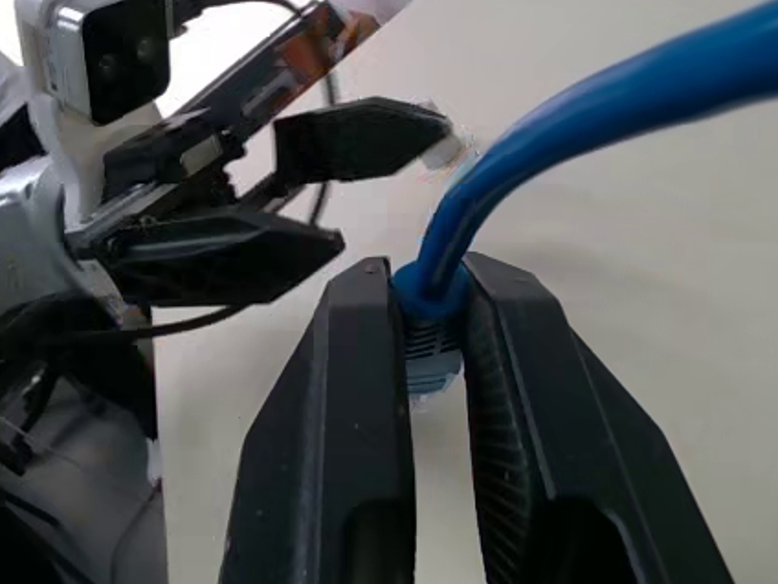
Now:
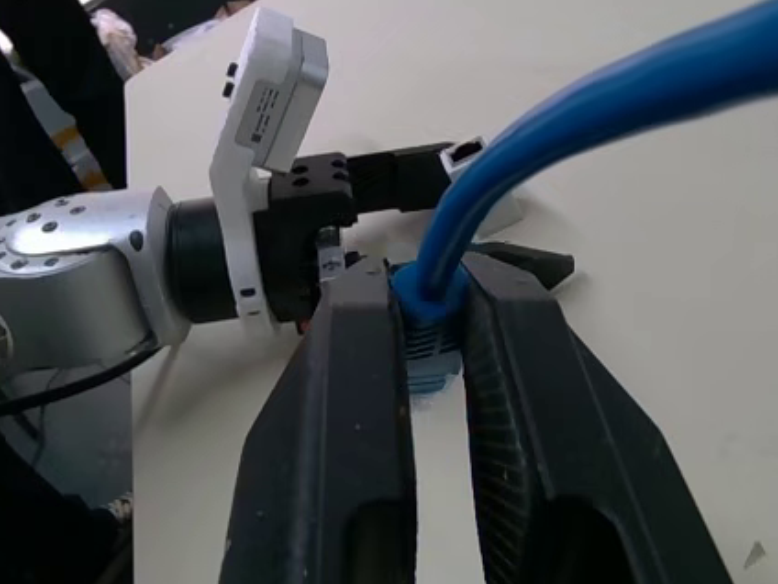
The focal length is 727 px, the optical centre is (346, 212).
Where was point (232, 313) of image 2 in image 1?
hidden
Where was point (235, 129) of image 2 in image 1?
moved
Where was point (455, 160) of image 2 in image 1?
hidden
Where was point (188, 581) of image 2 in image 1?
out of view
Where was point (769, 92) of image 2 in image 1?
on the gripper
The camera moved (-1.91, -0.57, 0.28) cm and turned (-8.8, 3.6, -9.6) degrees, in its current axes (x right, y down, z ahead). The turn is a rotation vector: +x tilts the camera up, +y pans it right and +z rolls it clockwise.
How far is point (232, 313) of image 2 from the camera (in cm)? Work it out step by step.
Same point in image 1: hidden, so can't triangulate
Estimated depth ≈ 30.9 cm
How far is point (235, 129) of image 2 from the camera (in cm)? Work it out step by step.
Same point in image 1: it moved, so can't triangulate
Estimated depth ≈ 25.5 cm
